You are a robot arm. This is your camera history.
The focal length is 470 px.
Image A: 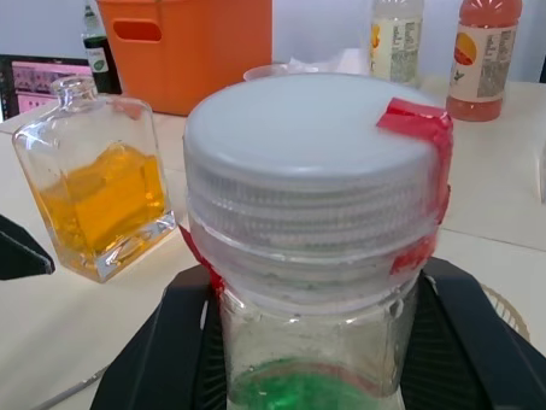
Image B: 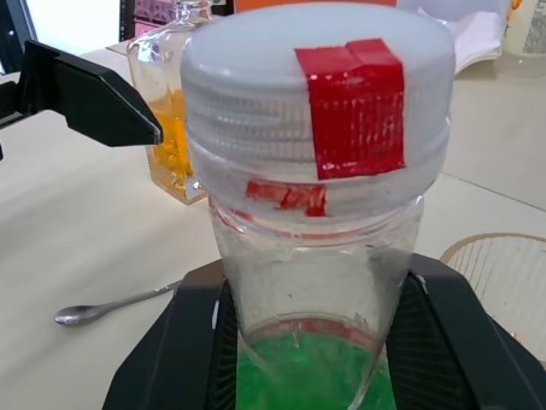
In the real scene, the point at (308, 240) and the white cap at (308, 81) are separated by 2.2 cm, point to point.
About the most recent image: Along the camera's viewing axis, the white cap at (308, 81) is 5.4 cm out.
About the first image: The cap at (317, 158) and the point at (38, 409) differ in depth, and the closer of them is the cap at (317, 158).
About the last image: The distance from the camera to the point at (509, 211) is 35.2 cm.
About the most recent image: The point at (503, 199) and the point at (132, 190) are 29.1 cm apart.
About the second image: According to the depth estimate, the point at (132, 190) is 38.1 cm from the camera.
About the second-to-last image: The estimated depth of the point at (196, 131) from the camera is 6.6 cm.
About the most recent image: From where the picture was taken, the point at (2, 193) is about 37.6 cm away.
